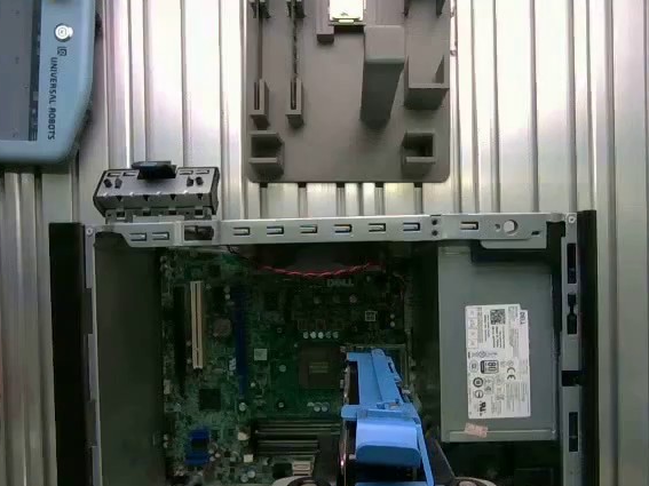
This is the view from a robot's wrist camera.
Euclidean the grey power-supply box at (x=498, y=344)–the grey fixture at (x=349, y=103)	28 cm
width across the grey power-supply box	8 cm
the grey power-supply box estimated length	12 cm
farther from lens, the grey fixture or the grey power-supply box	The grey fixture
